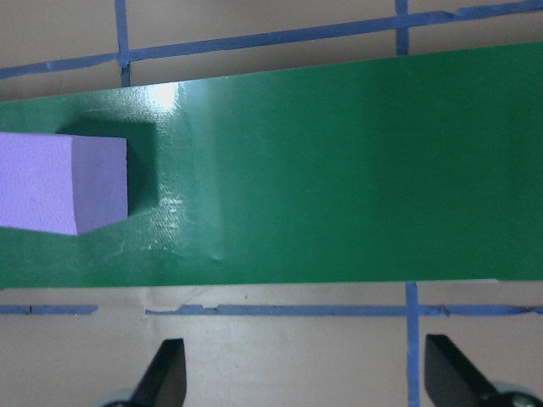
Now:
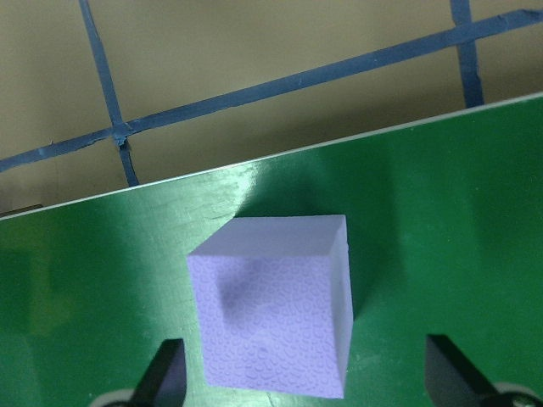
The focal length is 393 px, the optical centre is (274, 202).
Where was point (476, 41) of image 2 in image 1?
[409, 28]
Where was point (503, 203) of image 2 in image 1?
[408, 125]
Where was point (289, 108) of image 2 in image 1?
[268, 58]
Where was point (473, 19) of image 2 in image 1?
[409, 12]
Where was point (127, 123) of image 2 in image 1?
[132, 51]
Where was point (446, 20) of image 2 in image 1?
[391, 10]
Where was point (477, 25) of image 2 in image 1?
[411, 17]
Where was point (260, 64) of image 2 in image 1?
[251, 20]
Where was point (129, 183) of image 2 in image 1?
hidden
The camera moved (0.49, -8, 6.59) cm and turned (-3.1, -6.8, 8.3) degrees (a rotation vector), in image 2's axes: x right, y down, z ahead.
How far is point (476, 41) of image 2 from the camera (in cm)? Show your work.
In image 1: (409, 28)
Lens distortion: small
With the camera's turn undone = (409, 28) rotated by (3.1, 6.8, -8.3) degrees = (437, -30)
Shift in y = -30 - 41 = -71 px
Pixels from centre = -30 - 202 = -232 px
Depth = (focal length × move down - pixels from centre × move ahead) / shift = (393 × (-8) - (-232) × 6.59) / (-71) = (-3144 - (-1528.88)) / (-71) = -1615.12 / (-71) = 22.7 cm
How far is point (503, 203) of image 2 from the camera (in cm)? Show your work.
In image 1: (408, 125)
Lens distortion: small
With the camera's turn undone = (408, 125) rotated by (3.1, 6.8, -8.3) degrees = (449, 75)
Shift in y = 75 - 203 = -128 px
Pixels from centre = 75 - 202 = -127 px
Depth = (focal length × move down - pixels from centre × move ahead) / shift = (393 × (-8) - (-127) × 6.59) / (-128) = (-3144 - (-836.93)) / (-128) = -2307.07 / (-128) = 18.0 cm
